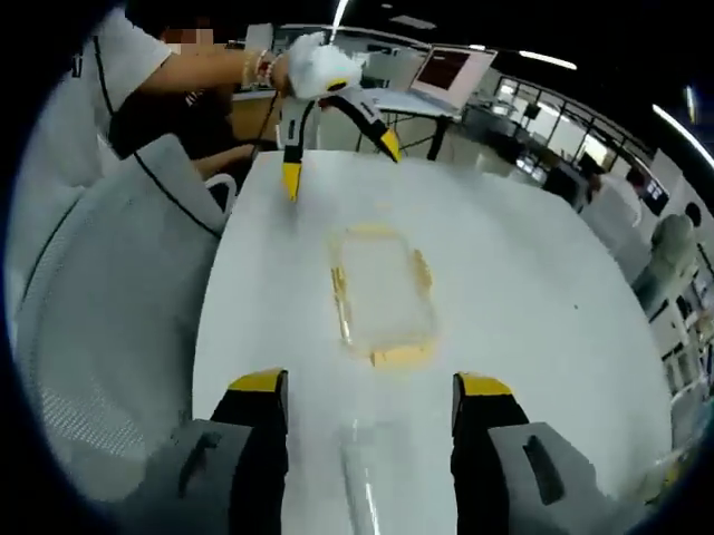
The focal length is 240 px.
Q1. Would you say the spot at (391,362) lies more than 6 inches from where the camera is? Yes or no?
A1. yes

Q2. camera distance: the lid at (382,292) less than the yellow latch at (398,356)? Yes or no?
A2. no

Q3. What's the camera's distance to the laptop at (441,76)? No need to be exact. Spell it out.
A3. twenty-one inches

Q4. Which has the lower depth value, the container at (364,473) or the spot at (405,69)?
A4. the container at (364,473)

